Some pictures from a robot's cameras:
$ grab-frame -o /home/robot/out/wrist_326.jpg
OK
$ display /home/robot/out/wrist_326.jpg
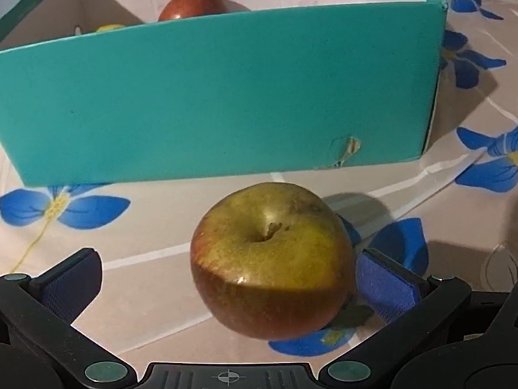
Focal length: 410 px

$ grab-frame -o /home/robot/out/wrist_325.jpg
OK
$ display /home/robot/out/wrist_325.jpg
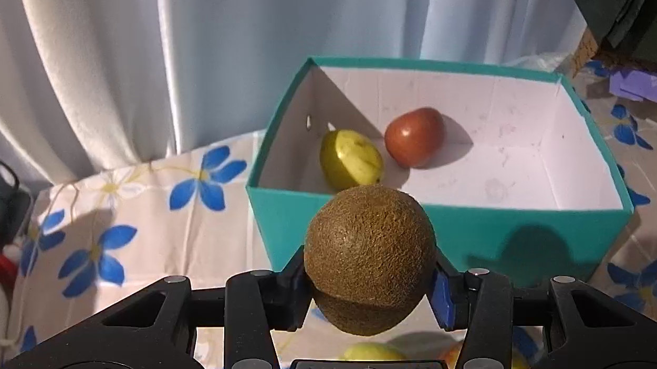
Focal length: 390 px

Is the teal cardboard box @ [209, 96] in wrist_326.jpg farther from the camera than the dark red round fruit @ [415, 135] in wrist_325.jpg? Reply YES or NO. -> NO
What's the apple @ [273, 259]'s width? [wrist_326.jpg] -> 6.4 cm
